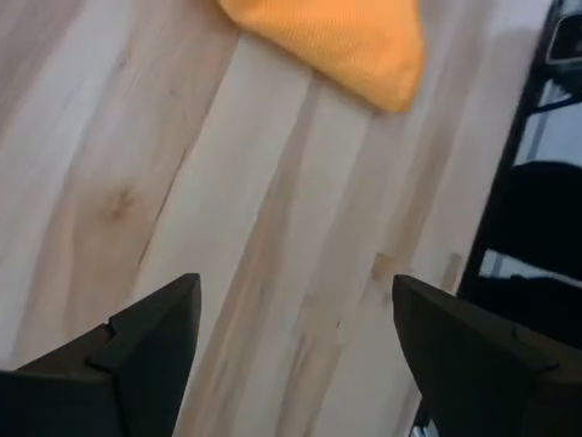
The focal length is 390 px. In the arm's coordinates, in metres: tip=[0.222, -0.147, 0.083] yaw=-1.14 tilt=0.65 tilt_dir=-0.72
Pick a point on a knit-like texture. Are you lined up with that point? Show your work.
Knit-like texture: pixel (357, 37)
Spot straight below the gripper: (180, 250)
Error right in the image ≈ 0.089 m
Error up in the image ≈ 0.103 m
Image right, in the arm's axes = (cos(yaw), sin(yaw)) = (cos(-1.14), sin(-1.14)) = (0.418, -0.909)
Image up, in the arm's axes = (-sin(yaw), cos(yaw)) = (0.909, 0.418)
Move = error right × image right + error up × image up = 0.089 × (0.418, -0.909) + 0.103 × (0.909, 0.418) = (0.131, -0.038) m
New position = tip + move = (0.222, -0.147) + (0.131, -0.038) = (0.353, -0.185) m
Length of the move = √(0.131² + (-0.038)²) = 0.136 m
Lined up (within 0.02 m)? 0.136 ≥ 0.02, so no
